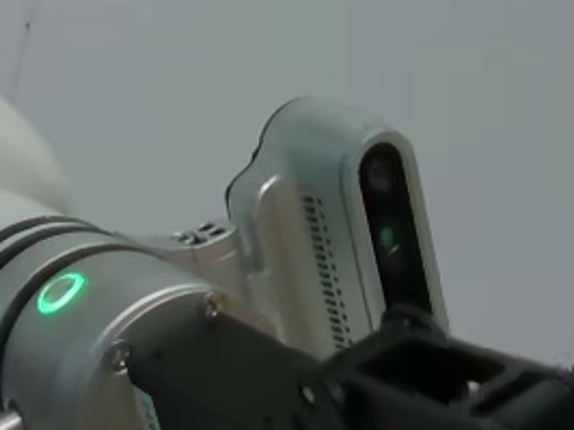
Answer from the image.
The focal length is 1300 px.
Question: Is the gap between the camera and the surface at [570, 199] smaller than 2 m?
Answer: Yes.

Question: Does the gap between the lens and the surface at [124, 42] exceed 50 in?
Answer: No.

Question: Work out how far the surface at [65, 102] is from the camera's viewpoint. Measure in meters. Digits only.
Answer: 0.791

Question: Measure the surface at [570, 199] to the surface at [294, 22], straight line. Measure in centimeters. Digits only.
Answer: 22.7

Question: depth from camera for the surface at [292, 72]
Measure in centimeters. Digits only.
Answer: 82.3

